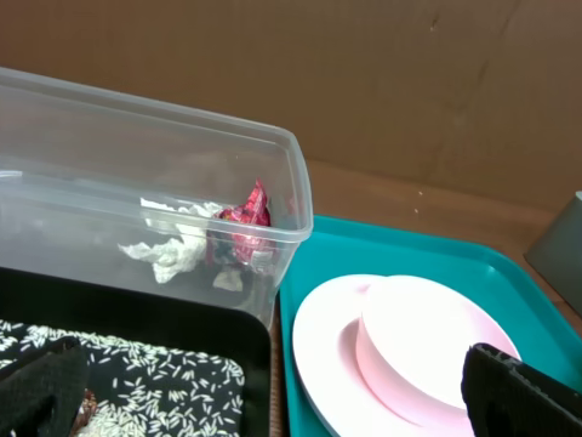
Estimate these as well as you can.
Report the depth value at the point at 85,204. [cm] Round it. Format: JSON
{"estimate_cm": 23}
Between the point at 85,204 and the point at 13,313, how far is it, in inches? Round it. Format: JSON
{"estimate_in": 4}
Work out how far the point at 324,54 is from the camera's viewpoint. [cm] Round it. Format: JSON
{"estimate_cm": 55}
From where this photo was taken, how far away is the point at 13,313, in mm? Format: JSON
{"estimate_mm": 256}
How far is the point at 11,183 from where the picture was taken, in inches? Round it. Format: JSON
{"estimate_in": 9}
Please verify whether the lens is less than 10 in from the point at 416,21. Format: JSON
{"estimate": false}
